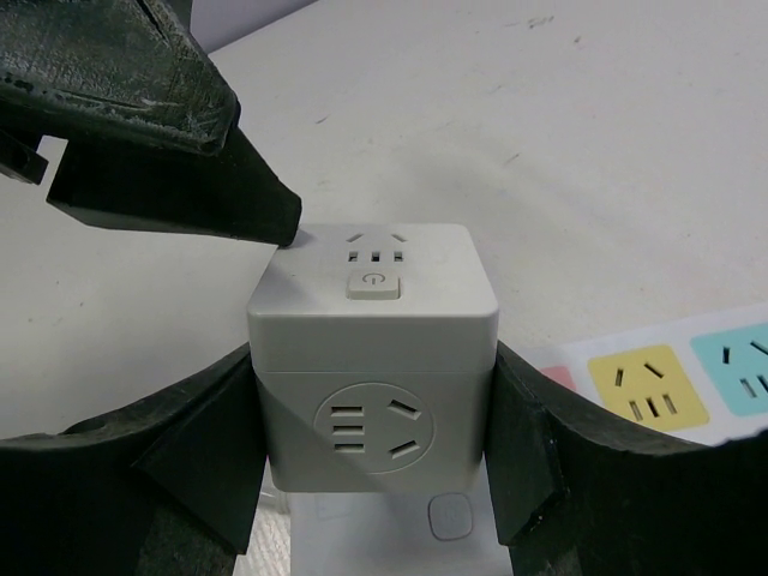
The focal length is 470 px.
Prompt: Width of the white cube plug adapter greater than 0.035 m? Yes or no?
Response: yes

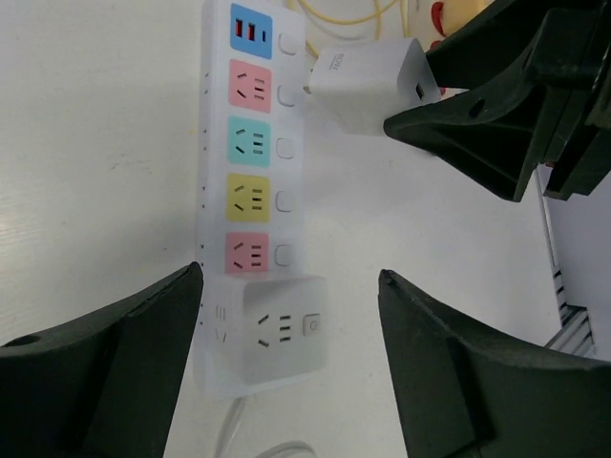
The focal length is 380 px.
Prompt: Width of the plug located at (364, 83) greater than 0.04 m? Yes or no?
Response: yes

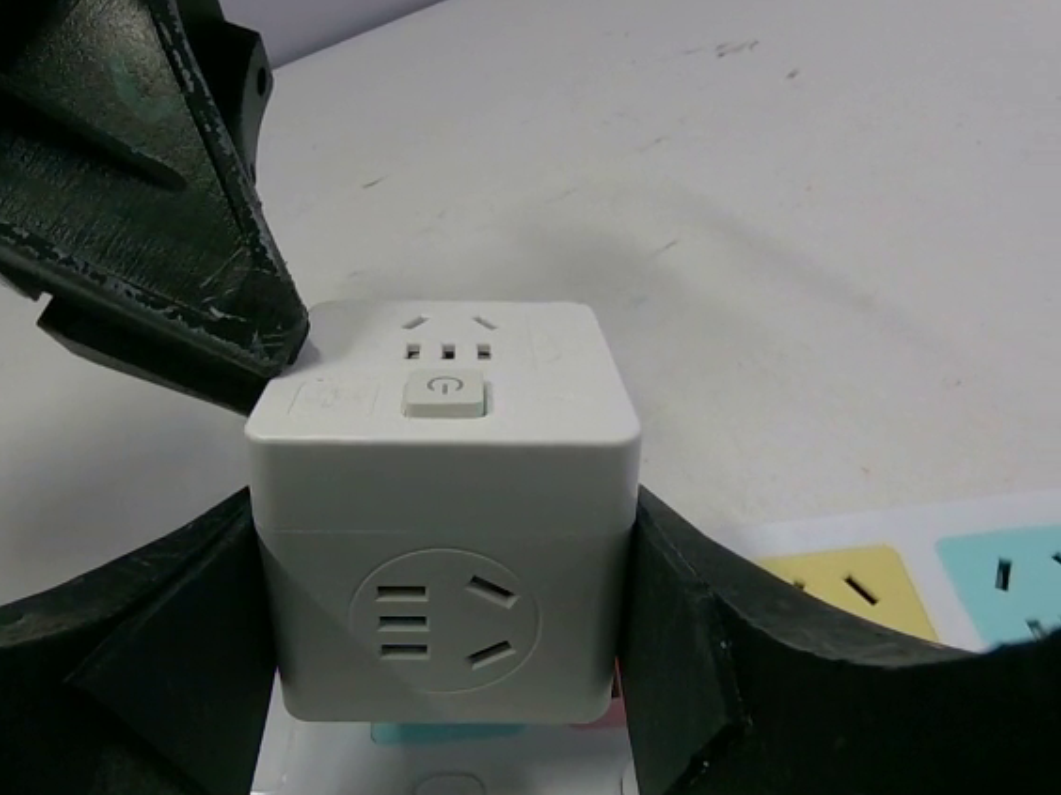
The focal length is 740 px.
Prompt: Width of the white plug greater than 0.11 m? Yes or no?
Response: no

